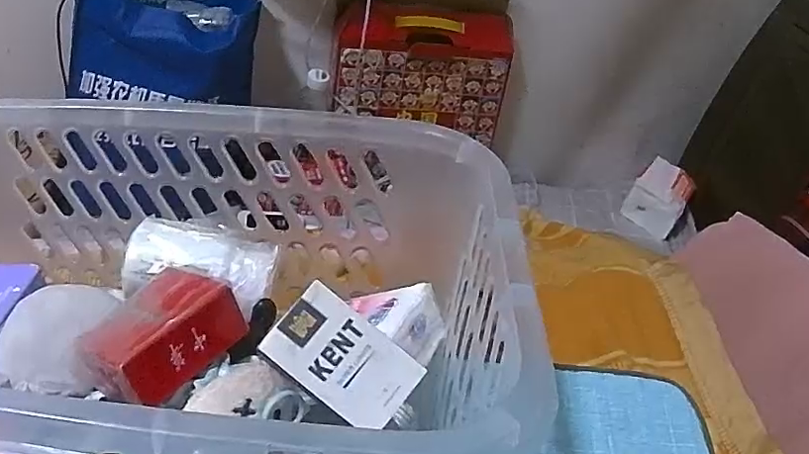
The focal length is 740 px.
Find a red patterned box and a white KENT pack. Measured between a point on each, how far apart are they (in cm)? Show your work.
Red patterned box: pixel (425, 63), depth ≈ 100.8 cm
White KENT pack: pixel (341, 360), depth ≈ 27.2 cm
Offset in the image plane ≈ 35.5 cm
Depth offset = 100.8 - 27.2 = 73.6 cm
Straight-line distance = √(offset in the image plane² + depth offset²) = √(35.5² + 73.6²) = 81.7 cm
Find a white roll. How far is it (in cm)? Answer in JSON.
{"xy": [197, 251], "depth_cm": 31.5}
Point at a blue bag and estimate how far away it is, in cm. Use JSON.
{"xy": [167, 44], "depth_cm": 83.1}
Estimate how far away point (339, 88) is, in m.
1.02
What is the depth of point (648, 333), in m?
0.76
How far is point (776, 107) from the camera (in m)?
1.00
